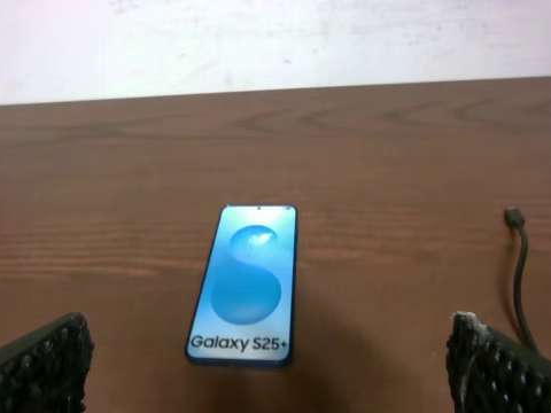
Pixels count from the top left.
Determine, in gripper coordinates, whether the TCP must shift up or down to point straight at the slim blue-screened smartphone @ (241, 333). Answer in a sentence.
In the gripper frame, the vertical direction toward the slim blue-screened smartphone @ (241, 333) is down.
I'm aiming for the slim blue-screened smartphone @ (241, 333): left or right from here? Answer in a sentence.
The side of the gripper that the slim blue-screened smartphone is on is the left.
